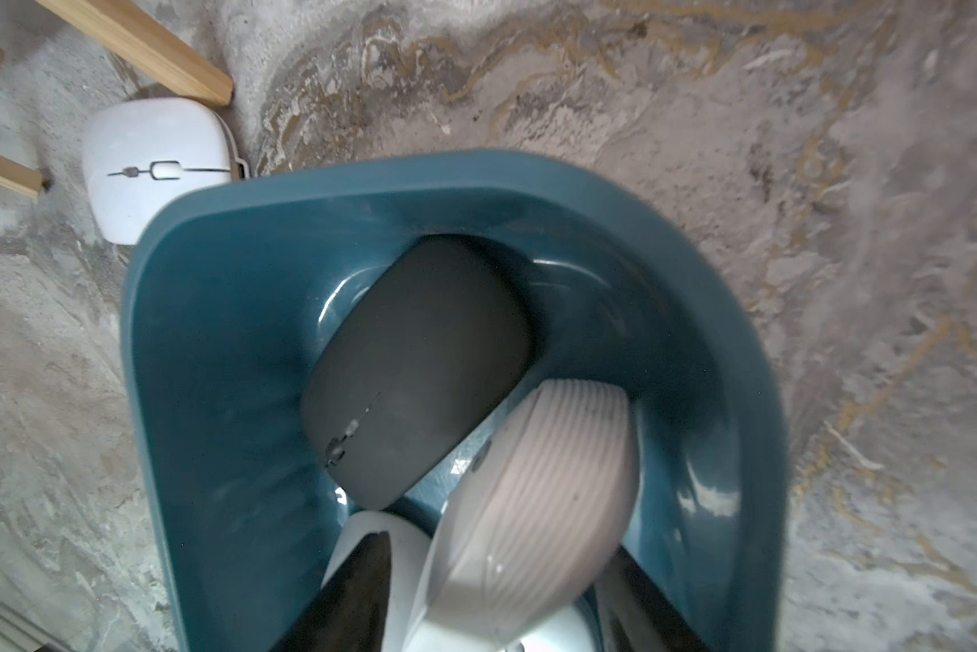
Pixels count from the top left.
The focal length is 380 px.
Query: Would you say the grey mouse seen at [425, 358] is wider than 10 centimetres? Return a boolean.
Result: False
Query: Figure out whether the white mouse seen at [160, 150] or the grey mouse seen at [425, 358] is nearer the camera.
Result: The grey mouse
